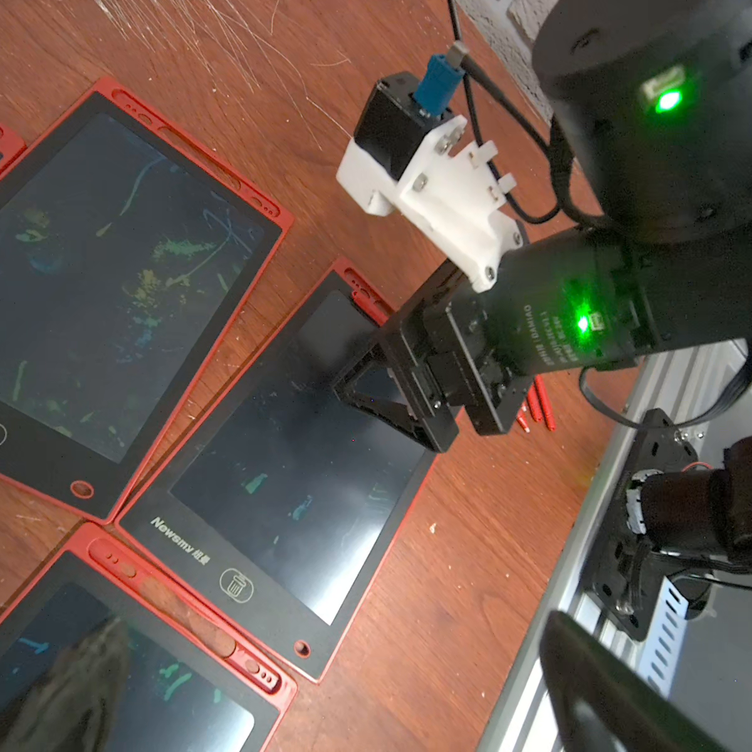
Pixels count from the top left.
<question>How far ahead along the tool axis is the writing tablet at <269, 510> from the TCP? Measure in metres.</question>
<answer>0.13</answer>
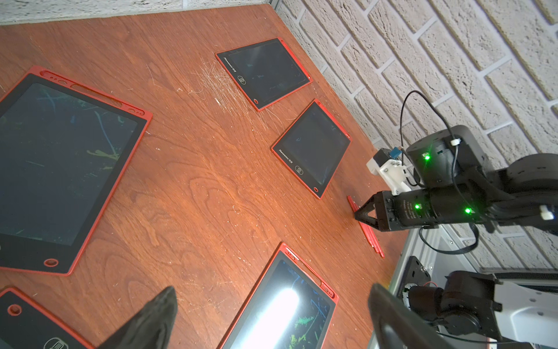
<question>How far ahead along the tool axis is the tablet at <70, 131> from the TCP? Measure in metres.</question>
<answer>0.19</answer>
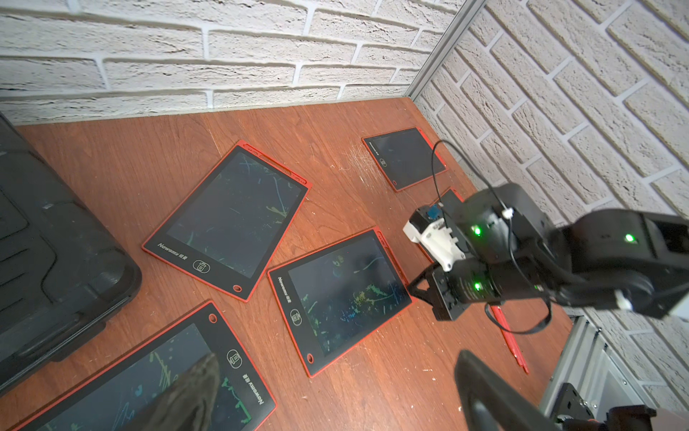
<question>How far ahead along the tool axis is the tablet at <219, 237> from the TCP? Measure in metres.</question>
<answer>0.23</answer>
